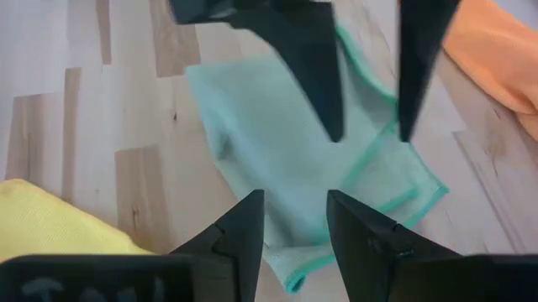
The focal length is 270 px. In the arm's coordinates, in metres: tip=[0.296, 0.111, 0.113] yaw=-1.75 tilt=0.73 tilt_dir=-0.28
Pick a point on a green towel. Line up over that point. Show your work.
Green towel: pixel (277, 143)
Where the gripper would land: (269, 228)
Offset right in the picture: about 0.006 m
Offset up in the picture: about 0.072 m
Picture right, in the arm's axes = (cos(yaw), sin(yaw)) = (cos(-1.75), sin(-1.75)) = (-0.178, -0.984)
Picture up, in the arm's axes = (-sin(yaw), cos(yaw)) = (0.984, -0.178)
Move = offset right * picture right + offset up * picture up = 0.006 * (-0.178, -0.984) + 0.072 * (0.984, -0.178) = (0.070, -0.019) m
Goal = tip + move = (0.296, 0.111) + (0.070, -0.019) = (0.366, 0.092) m
Length of the move = sqrt(0.070^2 + (-0.019)^2) = 0.073 m
Lined up to begin with (within 0.02 m)? 0.073 >= 0.02, so no
